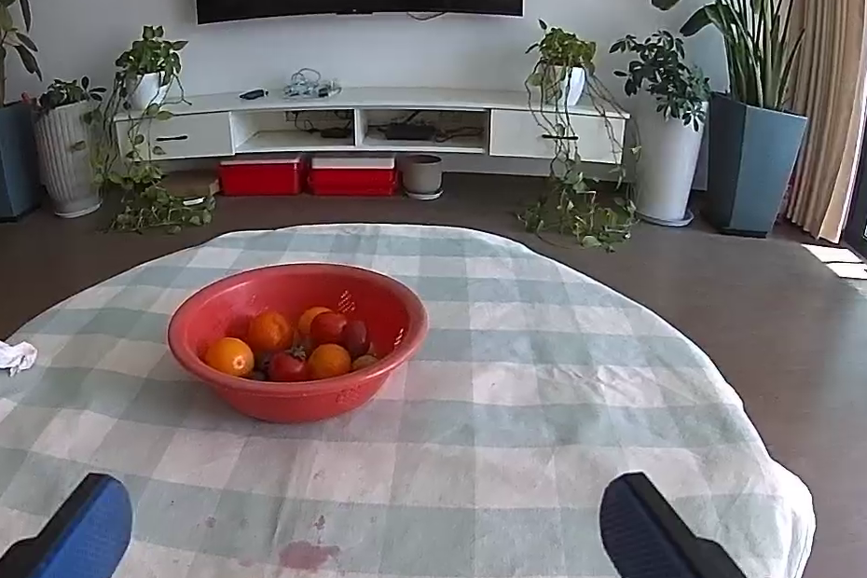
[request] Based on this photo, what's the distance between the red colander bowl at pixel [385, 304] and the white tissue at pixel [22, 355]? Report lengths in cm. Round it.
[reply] 34
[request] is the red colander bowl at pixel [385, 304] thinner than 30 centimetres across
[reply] yep
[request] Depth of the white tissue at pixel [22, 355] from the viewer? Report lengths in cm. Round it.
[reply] 46
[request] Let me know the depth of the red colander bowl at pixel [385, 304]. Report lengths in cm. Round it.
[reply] 48
